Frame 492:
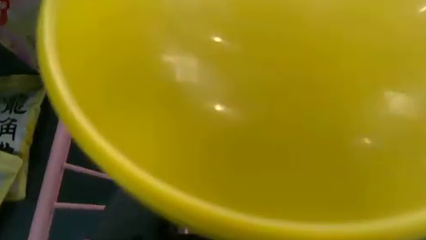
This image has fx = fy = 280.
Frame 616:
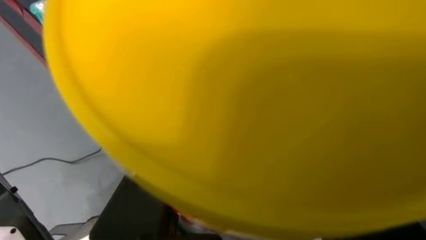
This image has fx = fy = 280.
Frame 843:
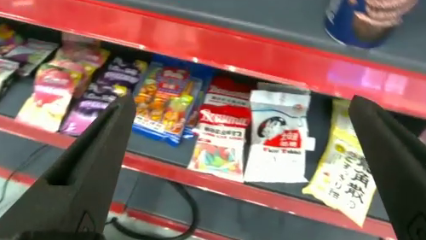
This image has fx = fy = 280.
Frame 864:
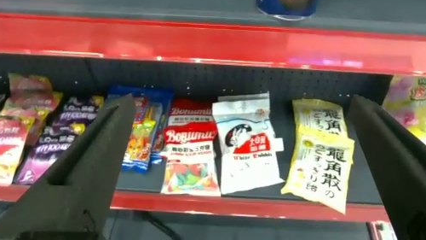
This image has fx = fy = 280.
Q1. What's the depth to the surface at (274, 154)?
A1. approx. 0.637 metres

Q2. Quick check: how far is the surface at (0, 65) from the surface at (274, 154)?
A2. approx. 0.759 metres

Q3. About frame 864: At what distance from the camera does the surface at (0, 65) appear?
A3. approx. 0.768 metres

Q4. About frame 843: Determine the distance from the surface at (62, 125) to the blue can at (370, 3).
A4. approx. 0.694 metres

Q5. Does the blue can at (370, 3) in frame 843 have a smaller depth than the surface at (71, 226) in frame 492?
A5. yes

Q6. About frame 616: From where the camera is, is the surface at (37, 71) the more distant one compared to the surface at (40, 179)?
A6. yes

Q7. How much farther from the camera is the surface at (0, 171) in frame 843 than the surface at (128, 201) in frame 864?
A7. 0.432 metres

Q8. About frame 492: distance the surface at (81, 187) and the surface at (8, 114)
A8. approx. 0.168 metres

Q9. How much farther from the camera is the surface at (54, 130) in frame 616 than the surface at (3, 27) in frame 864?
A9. 1.070 metres

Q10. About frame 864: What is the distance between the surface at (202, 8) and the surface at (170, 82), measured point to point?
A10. approx. 0.475 metres

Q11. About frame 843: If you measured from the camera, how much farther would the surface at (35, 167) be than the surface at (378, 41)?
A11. approx. 0.792 metres

